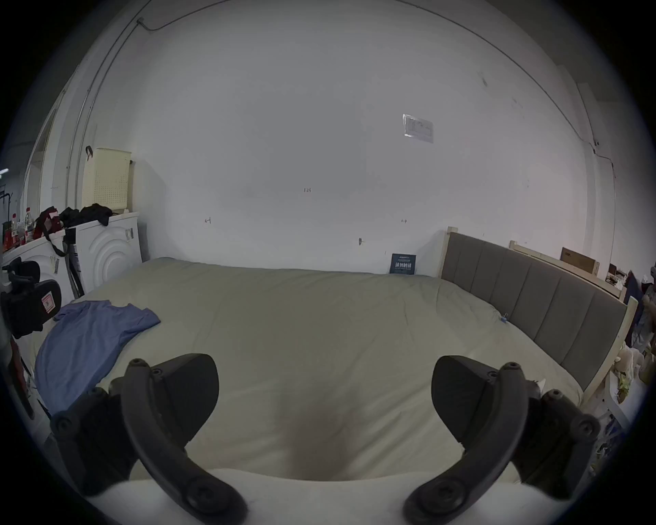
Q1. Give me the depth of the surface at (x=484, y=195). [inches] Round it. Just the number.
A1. 43

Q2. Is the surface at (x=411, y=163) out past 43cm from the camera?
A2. Yes.

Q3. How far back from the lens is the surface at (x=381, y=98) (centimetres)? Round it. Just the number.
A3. 91

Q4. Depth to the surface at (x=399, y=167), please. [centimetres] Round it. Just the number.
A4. 105

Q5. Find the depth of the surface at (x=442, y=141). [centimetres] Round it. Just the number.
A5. 99

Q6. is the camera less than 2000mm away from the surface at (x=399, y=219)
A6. Yes.

